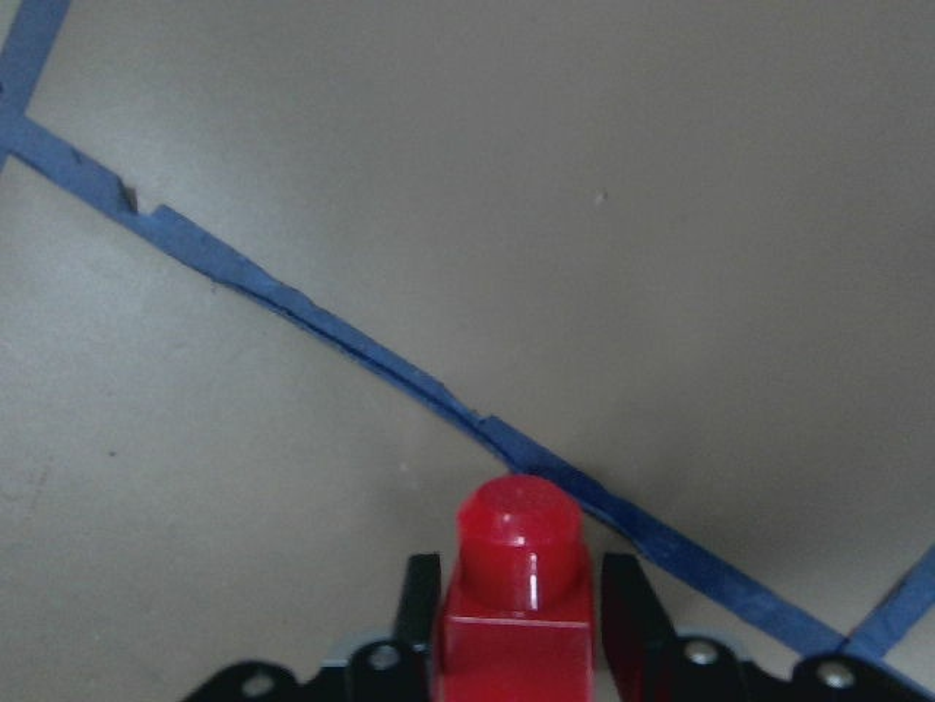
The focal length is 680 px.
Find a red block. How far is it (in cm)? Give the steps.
Location: (517, 617)
Endpoints: (449, 588), (590, 588)
Span in pixels = 590 − 449 = 141 px
Physical span ≈ 3.0 cm
Distance = focal length × physical span ÷ span in pixels = 680 × 3.0 ÷ 141 = 14.5 cm
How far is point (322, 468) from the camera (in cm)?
16.5
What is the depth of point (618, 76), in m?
0.137
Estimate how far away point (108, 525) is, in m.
0.176
